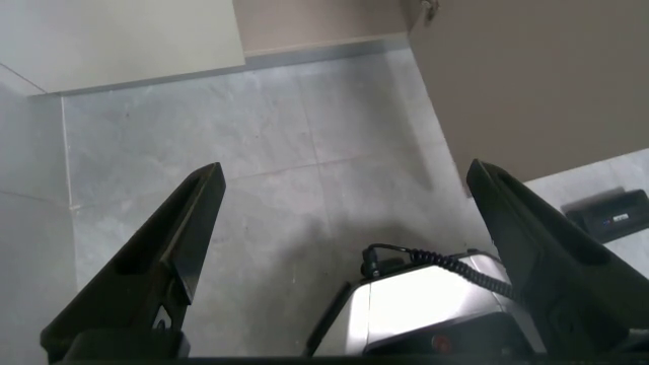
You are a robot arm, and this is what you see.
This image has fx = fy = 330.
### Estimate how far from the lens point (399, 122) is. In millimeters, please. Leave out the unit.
871

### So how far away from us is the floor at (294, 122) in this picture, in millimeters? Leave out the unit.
840

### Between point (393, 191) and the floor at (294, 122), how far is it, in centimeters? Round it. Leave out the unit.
30

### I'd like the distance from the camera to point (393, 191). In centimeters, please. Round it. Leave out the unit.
83

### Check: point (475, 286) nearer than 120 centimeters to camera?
Yes.

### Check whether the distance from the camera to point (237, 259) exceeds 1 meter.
No.

